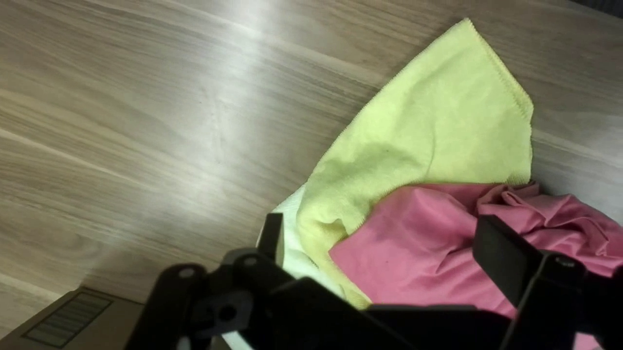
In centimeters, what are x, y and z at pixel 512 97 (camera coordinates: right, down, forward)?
(17.7, -7.1, 31.7)

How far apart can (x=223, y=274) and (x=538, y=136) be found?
0.328 meters

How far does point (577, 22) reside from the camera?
308 millimetres

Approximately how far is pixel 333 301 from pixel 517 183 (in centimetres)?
31.1

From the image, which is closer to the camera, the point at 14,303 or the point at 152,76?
the point at 152,76

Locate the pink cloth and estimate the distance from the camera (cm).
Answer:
[419, 253], 29.4 cm

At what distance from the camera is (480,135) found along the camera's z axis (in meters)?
0.328

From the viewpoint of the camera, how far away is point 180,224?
0.373 m

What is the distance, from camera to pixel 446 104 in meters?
0.323

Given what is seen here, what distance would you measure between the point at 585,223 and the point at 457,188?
0.338 feet

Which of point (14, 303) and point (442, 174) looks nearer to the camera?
point (442, 174)

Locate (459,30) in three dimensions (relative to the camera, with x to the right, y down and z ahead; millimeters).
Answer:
(127, -128, 311)

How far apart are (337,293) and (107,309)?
24.1 centimetres

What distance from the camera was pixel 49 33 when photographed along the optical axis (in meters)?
0.343

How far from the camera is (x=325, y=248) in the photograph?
1.047ft

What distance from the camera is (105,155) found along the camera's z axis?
36.3 centimetres

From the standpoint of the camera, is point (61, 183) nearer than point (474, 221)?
No

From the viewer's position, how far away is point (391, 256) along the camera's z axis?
293 mm
